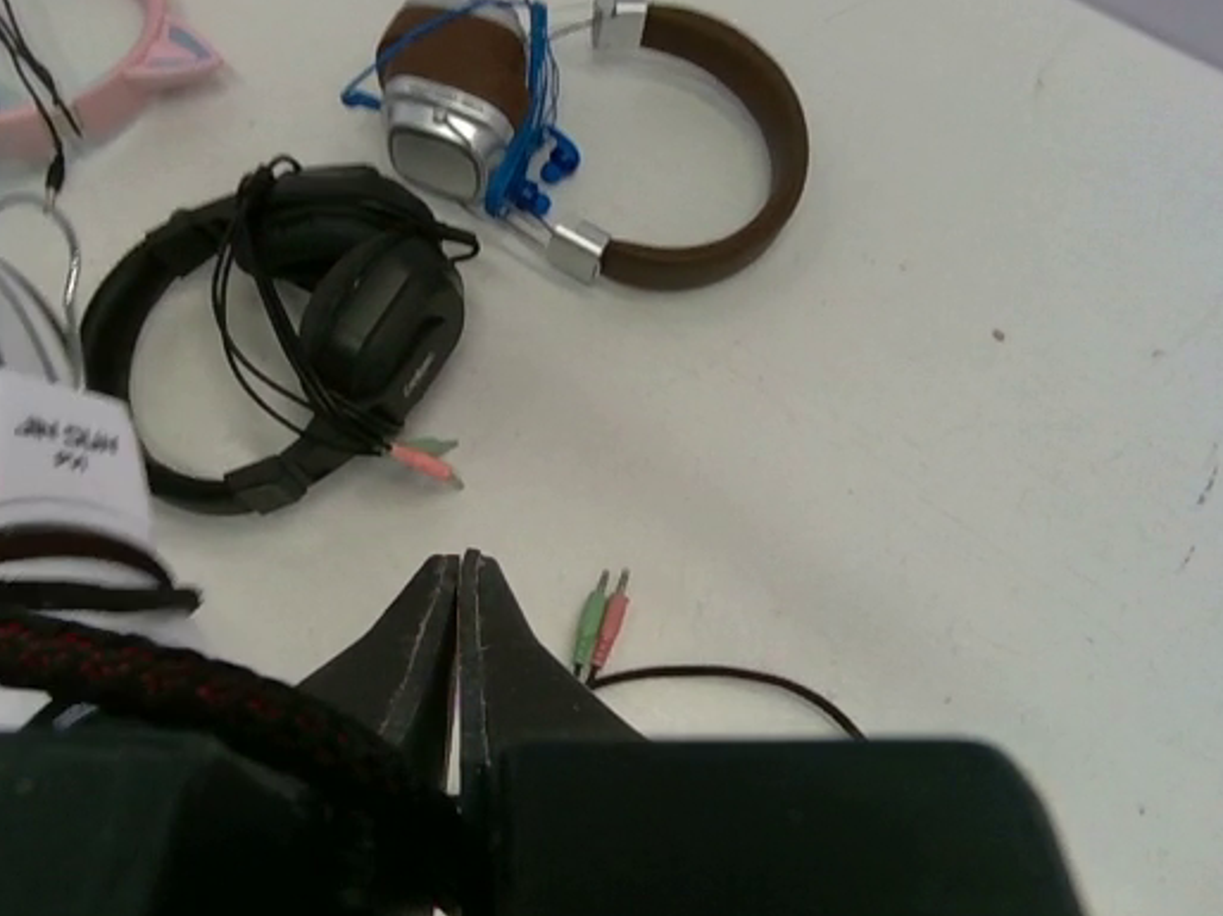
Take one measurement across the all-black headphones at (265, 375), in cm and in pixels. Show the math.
Actual size ~ 15.5 cm
Opposite edges: (245, 511), (298, 166)
Apparent size = sqrt((298 - 245)**2 + (511 - 166)**2) = 349 px
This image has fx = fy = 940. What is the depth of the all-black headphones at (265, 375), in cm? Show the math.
Depth = focal length * actual size / apparent size = 940 * 15.5 / 349 = 41.7 cm
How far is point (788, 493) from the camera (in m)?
0.425
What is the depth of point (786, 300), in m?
0.461
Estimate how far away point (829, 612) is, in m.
0.405
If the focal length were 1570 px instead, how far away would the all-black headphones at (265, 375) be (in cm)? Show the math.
Depth = focal length * actual size / apparent size = 1570 * 15.5 / 349 = 69.7 cm
